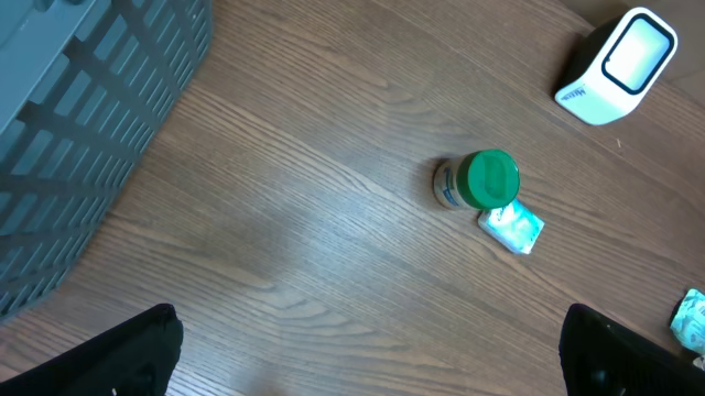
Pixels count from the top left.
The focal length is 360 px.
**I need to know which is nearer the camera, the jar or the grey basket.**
The grey basket

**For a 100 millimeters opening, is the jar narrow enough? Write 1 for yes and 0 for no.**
1

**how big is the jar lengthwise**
About 97 millimeters

